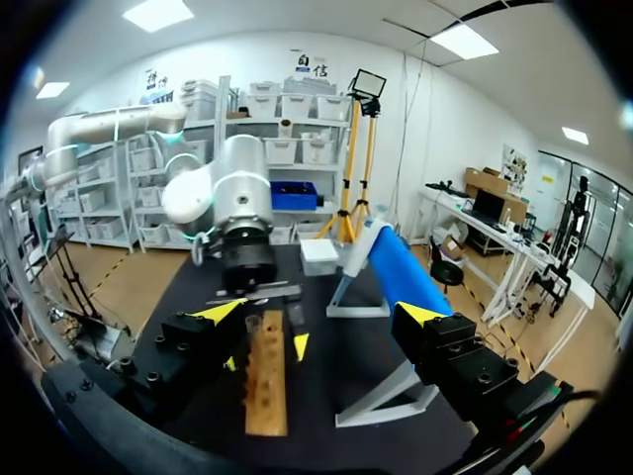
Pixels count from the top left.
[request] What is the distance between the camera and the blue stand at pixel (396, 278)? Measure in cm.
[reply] It's roughly 26 cm from the lens.
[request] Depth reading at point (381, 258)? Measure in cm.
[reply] Its depth is about 32 cm.
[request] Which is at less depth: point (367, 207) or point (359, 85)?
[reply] Looks like point (359, 85).
